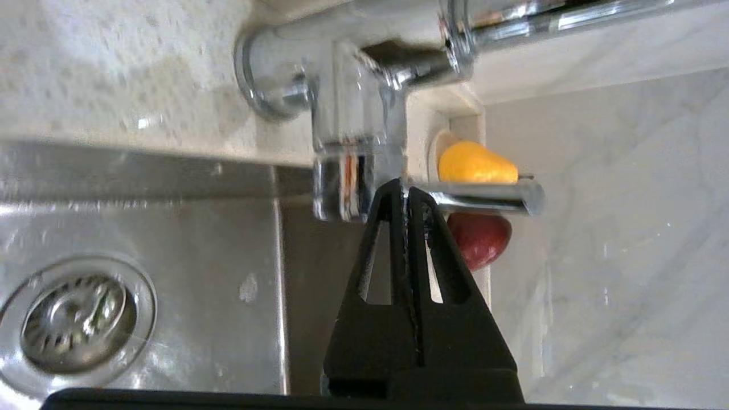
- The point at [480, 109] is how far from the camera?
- 50.6 cm.
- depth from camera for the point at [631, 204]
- 43.7 cm.
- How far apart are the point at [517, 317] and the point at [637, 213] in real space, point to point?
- 19.6 cm.
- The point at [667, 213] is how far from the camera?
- 41.8 cm.
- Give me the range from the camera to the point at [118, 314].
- 37.1 cm.
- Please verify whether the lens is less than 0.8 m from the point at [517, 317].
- Yep.
